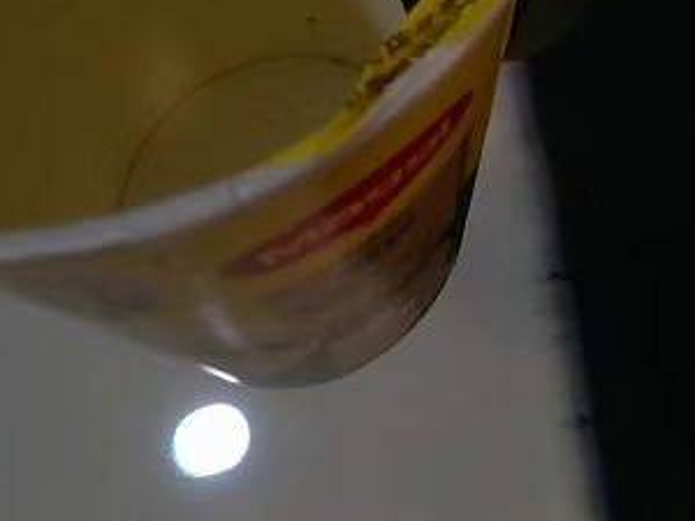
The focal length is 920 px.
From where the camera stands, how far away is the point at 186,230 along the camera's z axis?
5.7 cm

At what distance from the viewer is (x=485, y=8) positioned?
5.6cm

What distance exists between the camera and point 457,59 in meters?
0.056

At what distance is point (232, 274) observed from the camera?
2.65 inches

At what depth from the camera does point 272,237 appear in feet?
0.204

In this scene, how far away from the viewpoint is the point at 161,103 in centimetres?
14.0

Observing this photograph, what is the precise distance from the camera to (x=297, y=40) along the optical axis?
0.478 feet

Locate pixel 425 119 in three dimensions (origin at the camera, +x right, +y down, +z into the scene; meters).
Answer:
(0.005, -0.009, 0.058)

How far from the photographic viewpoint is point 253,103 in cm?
14.5

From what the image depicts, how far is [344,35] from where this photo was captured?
14.4 centimetres
